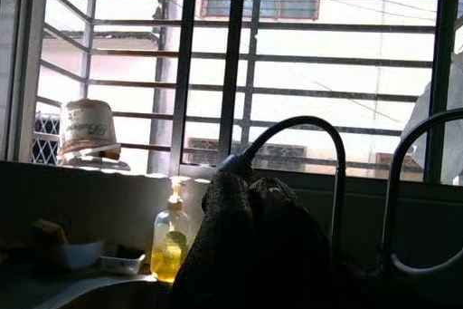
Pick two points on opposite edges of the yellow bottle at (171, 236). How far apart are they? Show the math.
True span: about 19.4 cm
Edges: (167, 281), (177, 181)
Apparent span = sqrt((177 - 167)^2 + (281 - 181)^2) = 100 px
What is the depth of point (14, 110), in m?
0.878
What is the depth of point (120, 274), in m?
0.656
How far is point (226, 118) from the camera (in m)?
0.792
